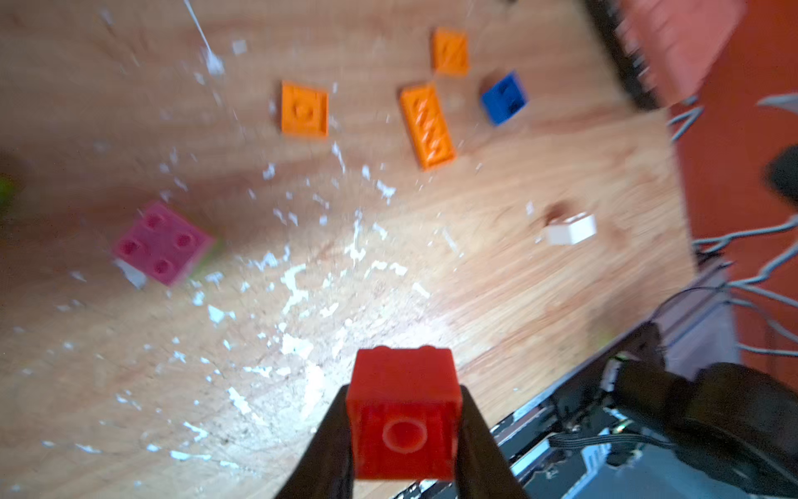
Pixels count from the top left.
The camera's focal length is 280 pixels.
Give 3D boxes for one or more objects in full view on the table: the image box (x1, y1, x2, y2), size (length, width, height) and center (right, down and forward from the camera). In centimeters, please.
1. blue toy brick: [482, 72, 527, 125], [3.2, 3.2, 2.5], [9.9, -13.4, 26.7] cm

